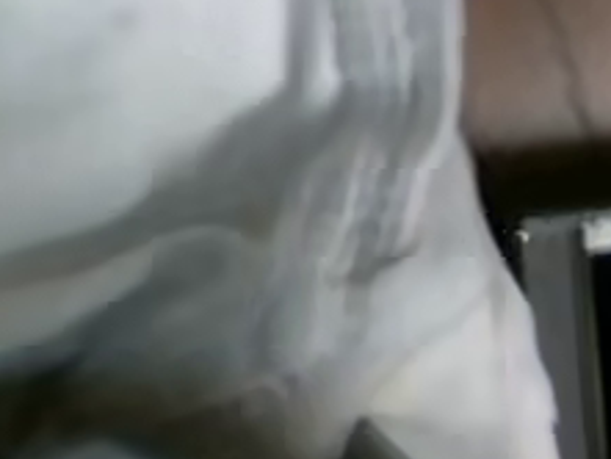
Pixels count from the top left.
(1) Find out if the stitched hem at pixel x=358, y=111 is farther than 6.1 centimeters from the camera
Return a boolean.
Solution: true
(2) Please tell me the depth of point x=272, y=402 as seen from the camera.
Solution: around 9.4 centimeters
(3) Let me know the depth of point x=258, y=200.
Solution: around 9.3 centimeters
